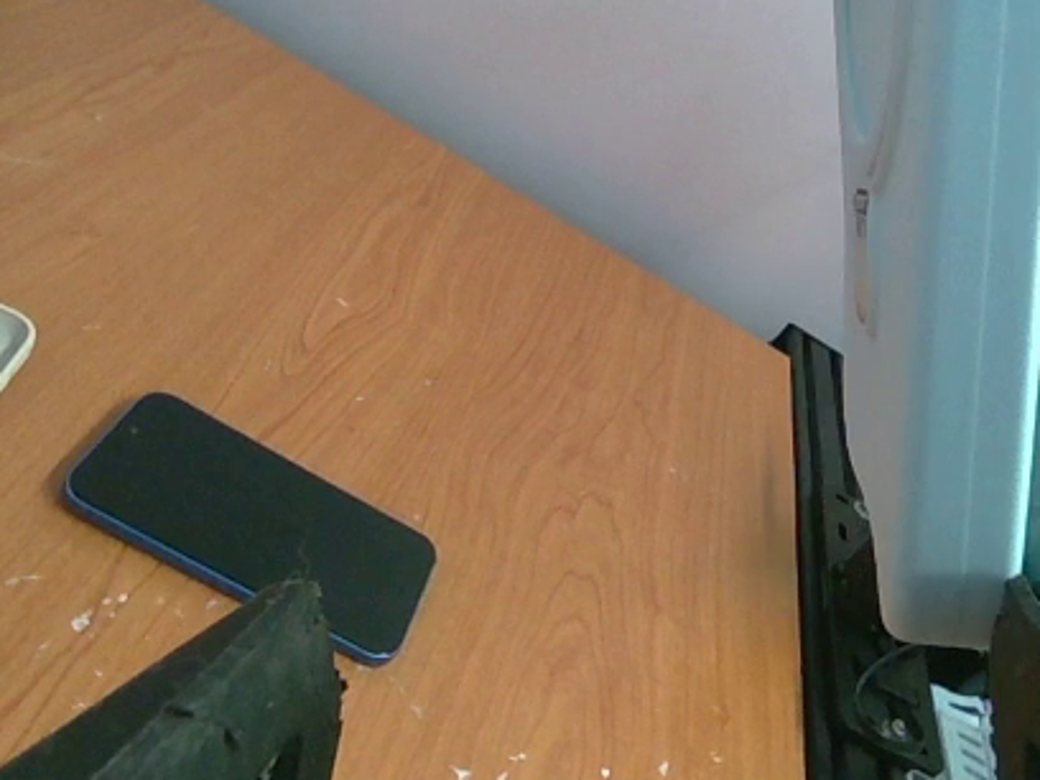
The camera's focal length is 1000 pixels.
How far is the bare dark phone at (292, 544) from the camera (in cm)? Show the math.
Physical size ≈ 14.5 cm
Opposite edges: (101, 441), (415, 610)
Apparent size = √((415 - 101)² + (610 - 441)²) = 357 px
Depth = focal length · physical size / apparent size = 1000 · 14.5 / 357 = 40.6 cm
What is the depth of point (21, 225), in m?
0.47
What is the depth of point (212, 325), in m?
0.50
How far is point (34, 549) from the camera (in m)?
0.36
